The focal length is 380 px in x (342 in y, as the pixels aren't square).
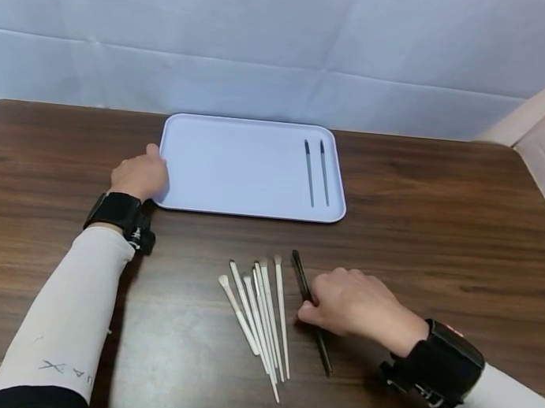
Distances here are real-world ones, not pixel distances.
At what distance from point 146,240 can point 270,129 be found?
1.112 feet

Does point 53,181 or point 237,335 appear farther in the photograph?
point 53,181

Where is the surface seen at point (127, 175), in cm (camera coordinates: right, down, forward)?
(-20.4, -4.4, 50.9)

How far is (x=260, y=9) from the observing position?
0.486 m

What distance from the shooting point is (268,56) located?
1.847 feet

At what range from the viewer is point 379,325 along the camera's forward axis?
1.322ft

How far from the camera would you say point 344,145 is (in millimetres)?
700

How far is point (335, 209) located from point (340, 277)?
0.178 meters

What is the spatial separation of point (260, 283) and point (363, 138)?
1.205 ft

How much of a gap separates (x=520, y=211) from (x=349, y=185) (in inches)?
10.94

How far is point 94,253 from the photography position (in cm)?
38.8

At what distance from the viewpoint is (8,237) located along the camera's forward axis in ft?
1.647

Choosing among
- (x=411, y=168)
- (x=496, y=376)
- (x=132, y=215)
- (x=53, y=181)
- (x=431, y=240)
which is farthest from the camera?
(x=411, y=168)

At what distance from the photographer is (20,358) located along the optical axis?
0.300 m

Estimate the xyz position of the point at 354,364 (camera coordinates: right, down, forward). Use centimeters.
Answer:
(9.8, 21.9, 50.8)

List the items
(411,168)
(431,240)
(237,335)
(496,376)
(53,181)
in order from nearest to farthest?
(496,376) → (237,335) → (53,181) → (431,240) → (411,168)

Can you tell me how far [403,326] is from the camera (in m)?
0.397

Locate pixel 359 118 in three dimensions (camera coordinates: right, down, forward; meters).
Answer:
(0.156, -0.175, 0.708)

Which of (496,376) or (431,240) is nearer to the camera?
(496,376)

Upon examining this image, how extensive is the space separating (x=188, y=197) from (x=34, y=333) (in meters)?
0.314

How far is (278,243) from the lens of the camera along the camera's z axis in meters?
0.575

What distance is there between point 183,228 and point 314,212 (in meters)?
0.204
